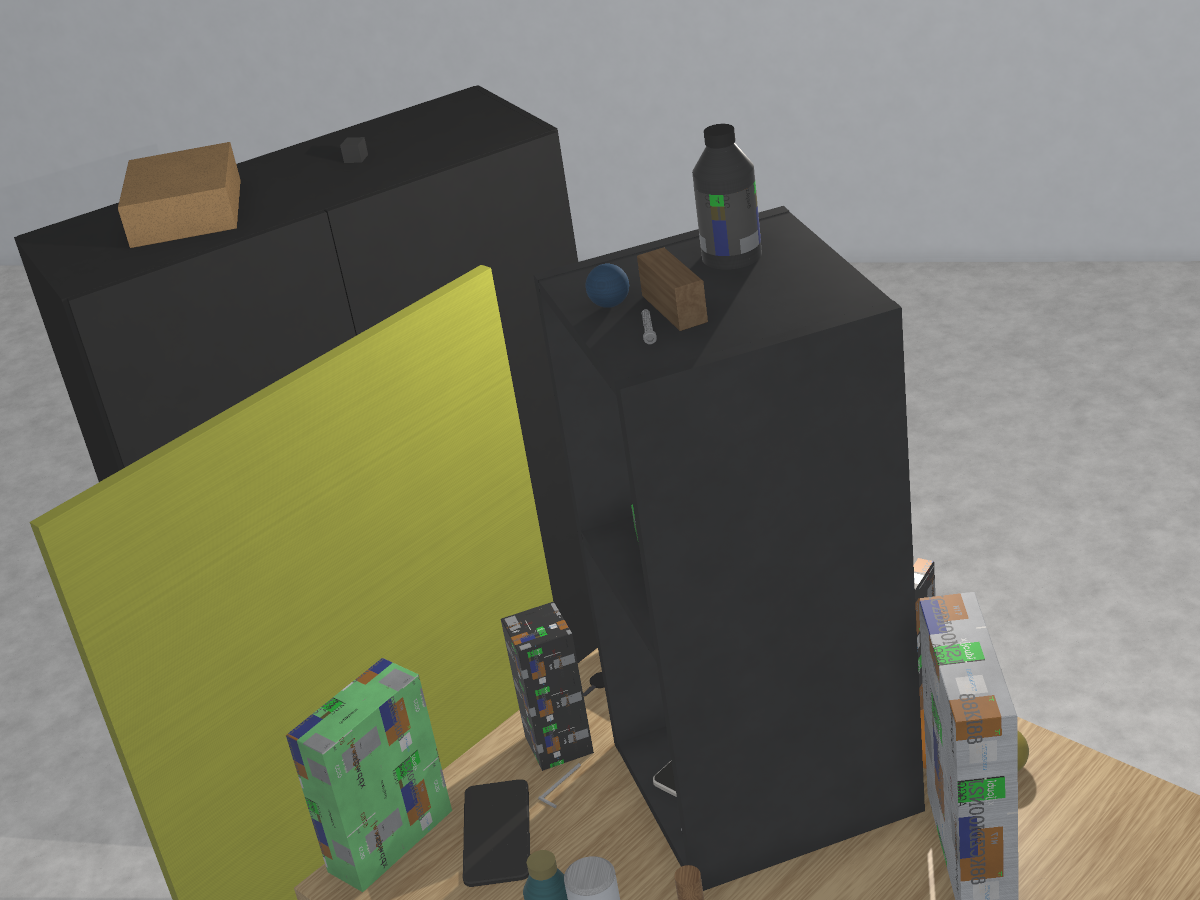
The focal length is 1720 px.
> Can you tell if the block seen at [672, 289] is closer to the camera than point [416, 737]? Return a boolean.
True
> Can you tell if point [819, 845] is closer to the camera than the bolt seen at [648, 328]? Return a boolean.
False
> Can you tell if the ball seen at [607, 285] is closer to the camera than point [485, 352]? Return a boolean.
True
